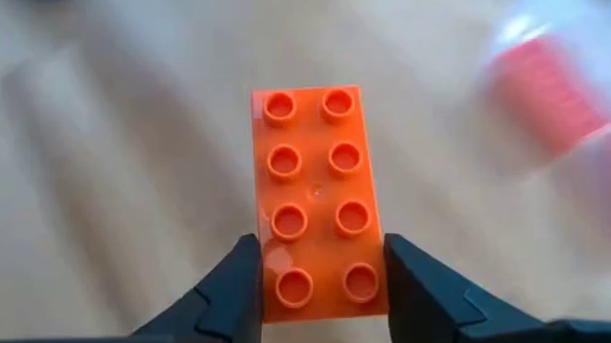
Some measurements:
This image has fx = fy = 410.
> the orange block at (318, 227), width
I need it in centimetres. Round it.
3 centimetres
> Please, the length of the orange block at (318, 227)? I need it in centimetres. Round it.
6 centimetres
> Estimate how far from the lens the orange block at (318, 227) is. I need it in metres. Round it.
0.10 metres
